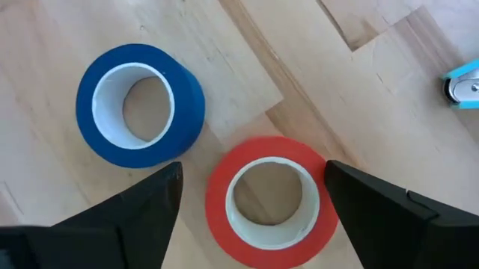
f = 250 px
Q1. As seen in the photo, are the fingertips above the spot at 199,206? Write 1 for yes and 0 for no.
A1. 1.

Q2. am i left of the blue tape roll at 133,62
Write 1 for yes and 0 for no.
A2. 0

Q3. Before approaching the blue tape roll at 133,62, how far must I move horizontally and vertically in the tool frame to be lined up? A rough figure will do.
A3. Go 6 centimeters to the left and 5 centimeters up.

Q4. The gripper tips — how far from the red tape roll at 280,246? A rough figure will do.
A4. The red tape roll at 280,246 is 3 centimeters away.

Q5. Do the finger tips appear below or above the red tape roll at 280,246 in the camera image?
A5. The finger tips appear above the red tape roll at 280,246 in the camera image.

